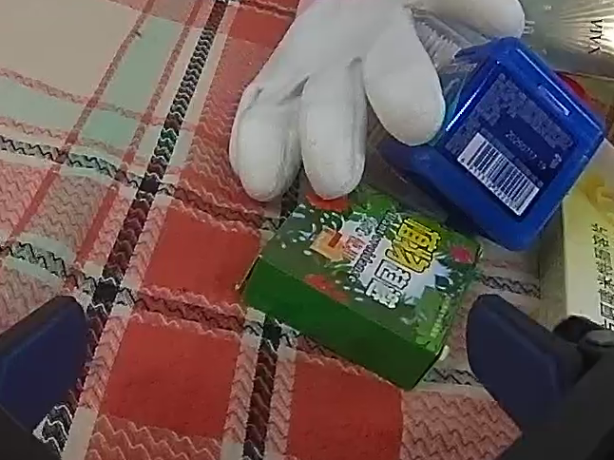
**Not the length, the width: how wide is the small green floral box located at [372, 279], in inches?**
2.4 inches

